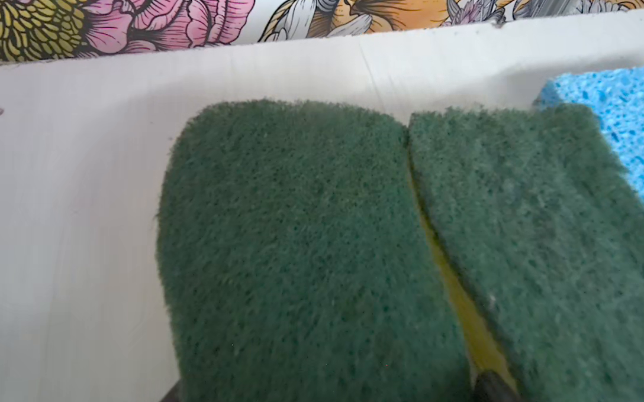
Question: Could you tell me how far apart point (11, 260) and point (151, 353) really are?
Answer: about 5.1 cm

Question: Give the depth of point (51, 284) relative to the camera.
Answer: about 12.0 cm

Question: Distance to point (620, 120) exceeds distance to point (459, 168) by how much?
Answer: about 2.4 cm

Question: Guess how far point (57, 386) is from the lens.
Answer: about 10.8 cm

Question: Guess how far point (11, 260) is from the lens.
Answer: about 12.3 cm

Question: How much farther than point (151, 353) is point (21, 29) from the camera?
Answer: about 15.3 cm

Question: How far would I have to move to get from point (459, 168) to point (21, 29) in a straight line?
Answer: about 29.6 cm

